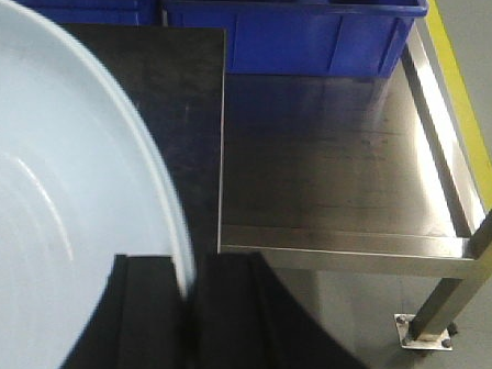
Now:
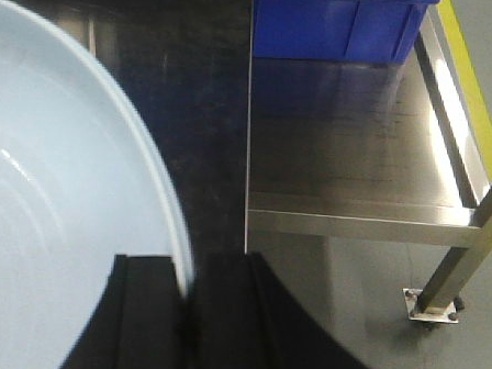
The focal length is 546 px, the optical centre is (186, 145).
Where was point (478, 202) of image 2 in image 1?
[472, 232]
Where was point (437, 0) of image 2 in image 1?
[424, 13]
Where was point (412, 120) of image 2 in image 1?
[400, 140]
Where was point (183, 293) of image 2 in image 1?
on the gripper
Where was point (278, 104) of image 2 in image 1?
[260, 125]
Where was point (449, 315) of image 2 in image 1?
[443, 342]
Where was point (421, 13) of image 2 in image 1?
[407, 27]
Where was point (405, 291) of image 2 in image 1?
[397, 317]
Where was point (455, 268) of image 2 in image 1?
[448, 297]
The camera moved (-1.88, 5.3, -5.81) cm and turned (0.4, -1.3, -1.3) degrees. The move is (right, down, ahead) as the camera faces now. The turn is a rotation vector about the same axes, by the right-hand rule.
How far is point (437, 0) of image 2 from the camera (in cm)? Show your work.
In image 1: (424, 13)
Lens distortion: small
Corrected for the turn = (424, 13) rotated by (-0.4, 1.3, 1.3) degrees = (441, 21)
Parallax in y = 21 − 0 = 21 px
Pixels from centre = 21 − 145 = -124 px
Depth = (focal length × move down − pixels from centre × move ahead) / parallax = (546 × 5.3 − (-124) × (-5.81)) / 21 = (2893.8 − 720.44) / 21 = 2173.36 / 21 = 103.5 cm
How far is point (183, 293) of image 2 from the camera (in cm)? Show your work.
In image 1: it moves with the camera, so can't triangulate
Estimated depth ≈ 10.4 cm
